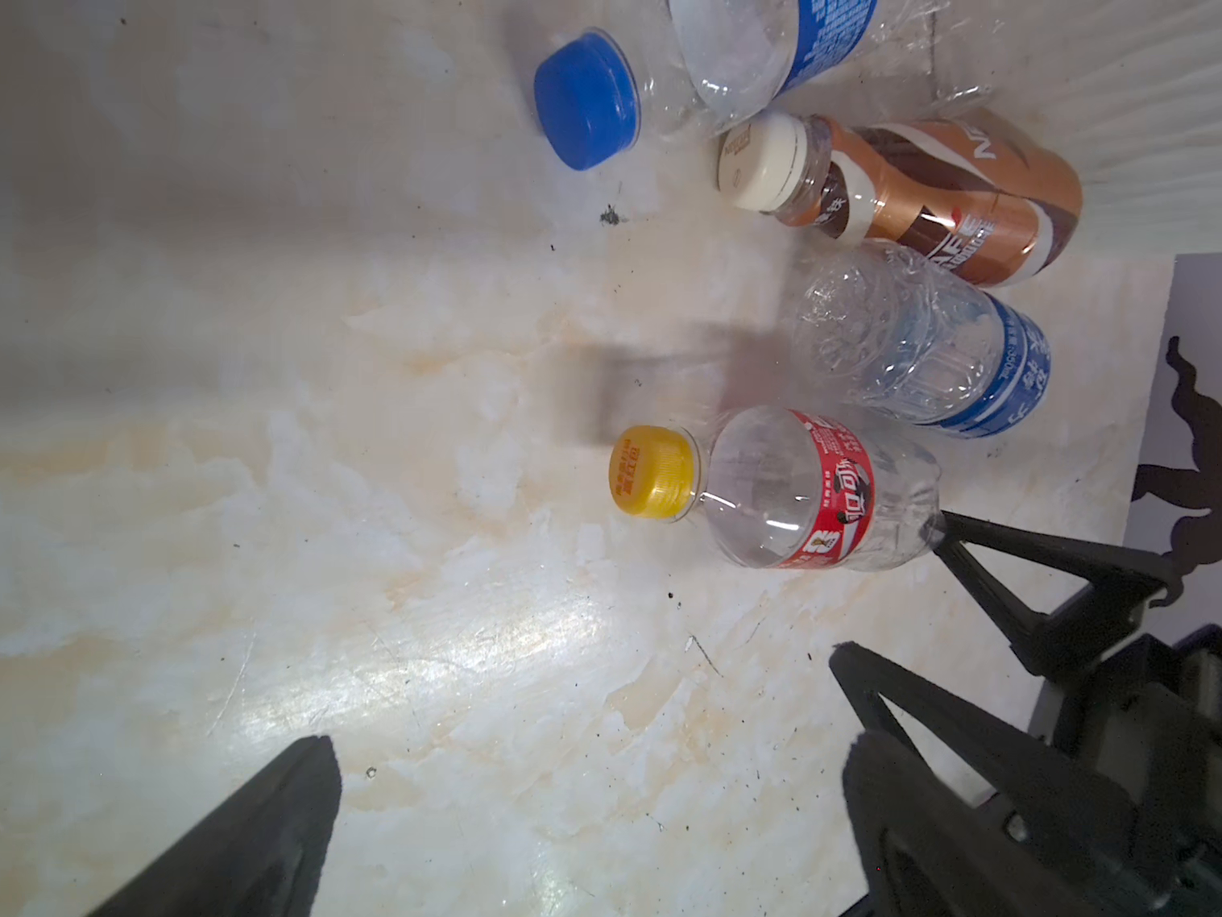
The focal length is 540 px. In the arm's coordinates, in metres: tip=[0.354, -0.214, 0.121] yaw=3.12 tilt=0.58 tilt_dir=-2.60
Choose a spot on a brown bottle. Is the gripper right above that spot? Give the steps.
Brown bottle: at (958, 189)
Where the gripper would land: (430, 566)
Gap right in the image ≈ 0.198 m
Gap up in the image ≈ 0.128 m
Image right, in the arm's axes = (cos(yaw), sin(yaw)) = (cos(3.12), sin(3.12)) = (-1.000, 0.022)
Image up, in the arm's axes = (-sin(yaw), cos(yaw)) = (-0.022, -1.000)
Move = gap right · image right + gap up · image up = 0.198 · (-1.000, 0.022) + 0.128 · (-0.022, -1.000) = (-0.201, -0.124) m
New position = tip + move = (0.354, -0.214) + (-0.201, -0.124) = (0.153, -0.338) m
Length of the move = √((-0.201)² + (-0.124)²) = 0.236 m
Lined up (within 0.02 m)? 0.236 ≥ 0.02, so no
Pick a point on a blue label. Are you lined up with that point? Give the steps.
Blue label: at (1016, 387)
Where the gripper would land: (430, 566)
Gap right in the image ≈ 0.245 m
Gap up in the image ≈ 0.054 m
Image right, in the arm's axes = (cos(yaw), sin(yaw)) = (cos(3.12), sin(3.12)) = (-1.000, 0.022)
Image up, in the arm's axes = (-sin(yaw), cos(yaw)) = (-0.022, -1.000)
Move = gap right · image right + gap up · image up = 0.245 · (-1.000, 0.022) + 0.054 · (-0.022, -1.000) = (-0.246, -0.049) m
New position = tip + move = (0.354, -0.214) + (-0.246, -0.049) = (0.108, -0.263) m
Length of the move = √((-0.246)² + (-0.049)²) = 0.251 m
Lined up (within 0.02 m)? 0.251 ≥ 0.02, so no
